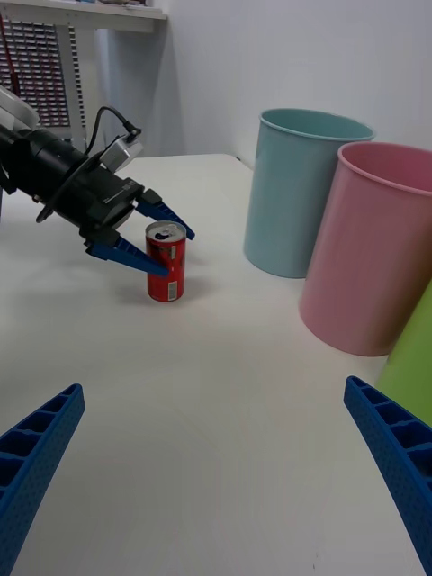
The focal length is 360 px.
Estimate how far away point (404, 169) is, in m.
0.42
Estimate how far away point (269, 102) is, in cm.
78.9
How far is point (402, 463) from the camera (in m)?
0.11
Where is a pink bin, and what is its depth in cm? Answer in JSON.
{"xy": [373, 253], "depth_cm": 34.6}
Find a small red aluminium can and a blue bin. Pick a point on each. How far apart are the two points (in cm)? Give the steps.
Small red aluminium can: pixel (168, 245), depth: about 41.8 cm
Blue bin: pixel (296, 163), depth: about 43.4 cm
Gap in the image plane: about 18.6 cm
Depth gap = 43.4 - 41.8 = 1.6 cm
Total distance = sqrt(gap in the image plane^2 + depth gap^2) = sqrt(18.6^2 + 1.6^2) = 18.7 cm
